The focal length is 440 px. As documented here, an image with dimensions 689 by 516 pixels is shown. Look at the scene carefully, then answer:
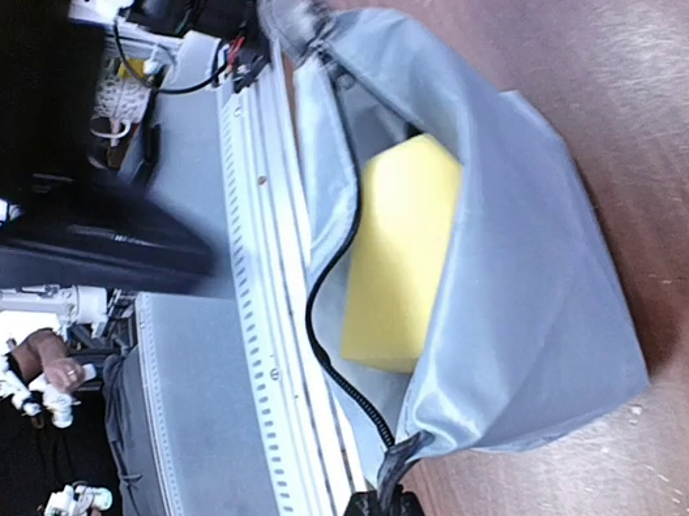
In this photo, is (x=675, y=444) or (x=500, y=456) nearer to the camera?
(x=675, y=444)

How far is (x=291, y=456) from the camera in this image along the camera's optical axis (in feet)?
1.109

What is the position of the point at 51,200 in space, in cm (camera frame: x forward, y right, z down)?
(11.5, -9.0, -1.8)

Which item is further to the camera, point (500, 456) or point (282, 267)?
point (282, 267)

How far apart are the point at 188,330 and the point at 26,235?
1.505 ft

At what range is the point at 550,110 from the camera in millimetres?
190

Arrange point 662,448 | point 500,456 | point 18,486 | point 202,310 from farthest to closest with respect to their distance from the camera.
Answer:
point 18,486 > point 202,310 > point 500,456 > point 662,448

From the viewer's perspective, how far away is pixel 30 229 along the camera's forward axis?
9.8 cm

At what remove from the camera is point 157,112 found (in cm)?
76.3

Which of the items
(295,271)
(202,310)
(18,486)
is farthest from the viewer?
(18,486)

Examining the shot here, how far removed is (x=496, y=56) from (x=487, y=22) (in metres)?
0.025

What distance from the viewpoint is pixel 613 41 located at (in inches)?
6.39

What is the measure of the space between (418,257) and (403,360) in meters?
0.030

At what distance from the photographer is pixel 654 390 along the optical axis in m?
0.144

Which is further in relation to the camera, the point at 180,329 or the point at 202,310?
the point at 180,329

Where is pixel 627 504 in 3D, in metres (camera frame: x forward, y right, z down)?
(0.143, 0.121, 0.108)

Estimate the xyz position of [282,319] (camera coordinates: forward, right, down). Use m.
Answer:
(0.358, -0.051, 0.050)

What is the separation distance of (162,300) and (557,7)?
0.620 meters

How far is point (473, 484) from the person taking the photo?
0.683ft

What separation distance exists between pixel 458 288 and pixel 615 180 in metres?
0.119

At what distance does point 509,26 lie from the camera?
0.681ft

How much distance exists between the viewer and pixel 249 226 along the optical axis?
16.21 inches

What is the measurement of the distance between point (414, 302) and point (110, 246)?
0.084 meters
